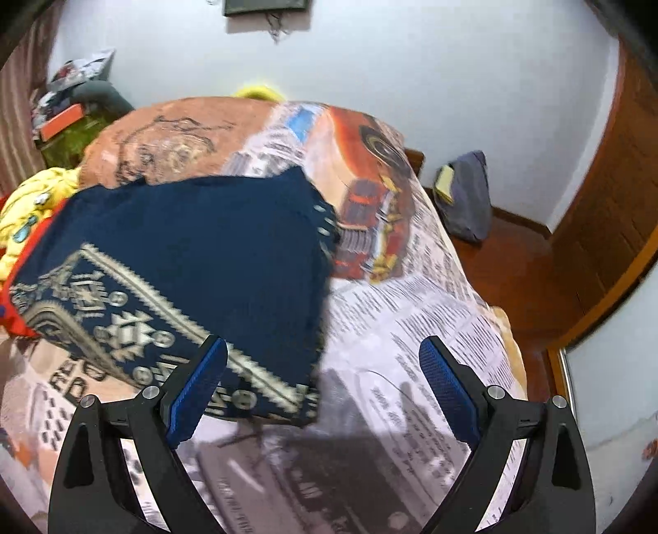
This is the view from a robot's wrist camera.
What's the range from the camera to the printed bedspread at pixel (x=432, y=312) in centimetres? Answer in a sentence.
It's 21.4cm away.
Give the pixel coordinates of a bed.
(x=412, y=328)
